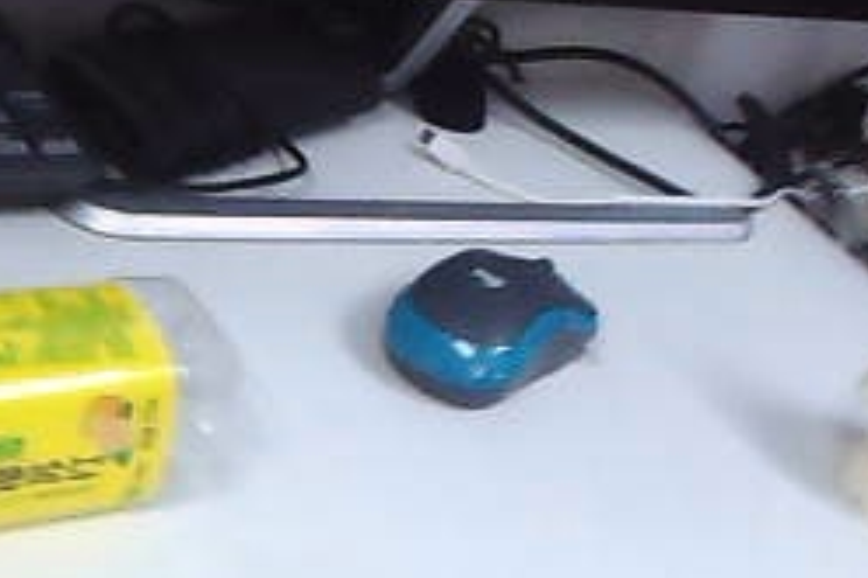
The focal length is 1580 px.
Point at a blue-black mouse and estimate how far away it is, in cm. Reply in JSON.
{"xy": [484, 324], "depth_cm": 55.0}
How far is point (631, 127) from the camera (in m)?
0.80
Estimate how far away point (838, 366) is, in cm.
65.3
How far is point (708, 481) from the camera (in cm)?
56.2
